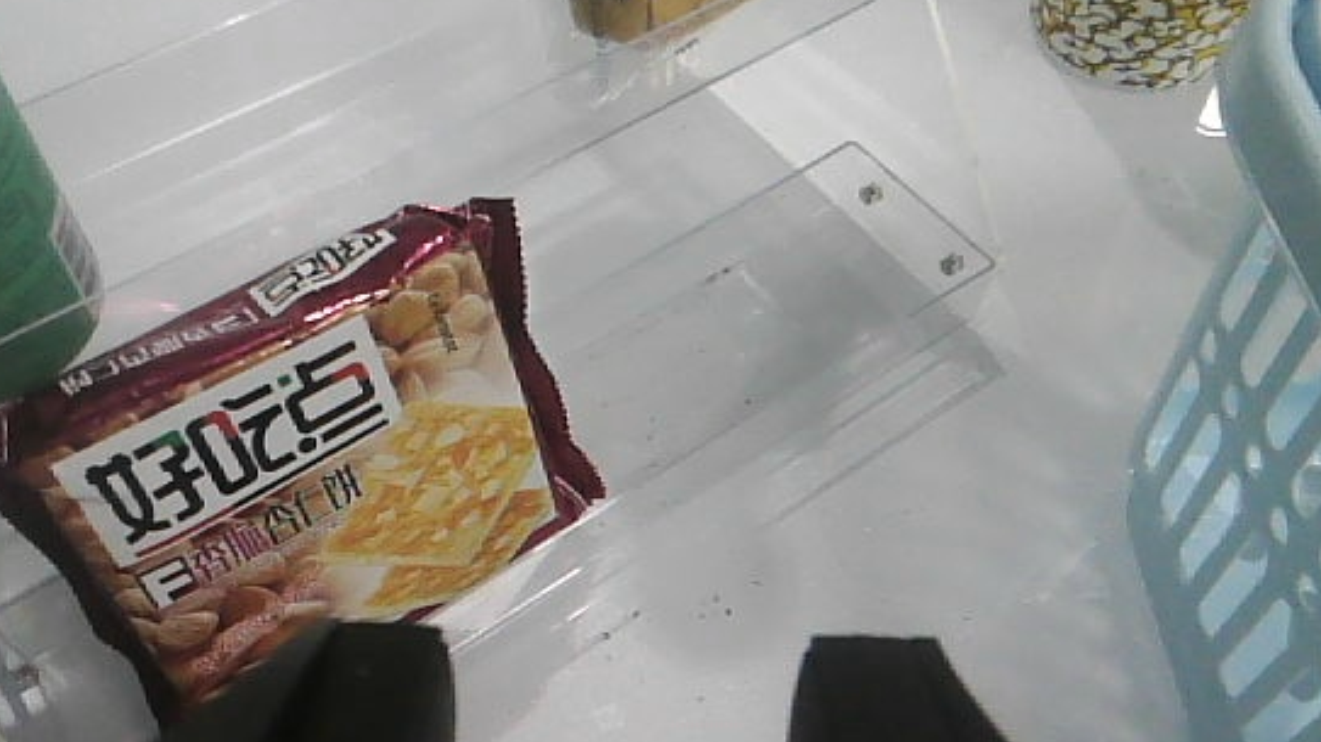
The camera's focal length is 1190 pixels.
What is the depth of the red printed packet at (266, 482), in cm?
30.6
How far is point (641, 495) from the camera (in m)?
0.416
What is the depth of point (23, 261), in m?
0.286
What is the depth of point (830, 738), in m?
0.098
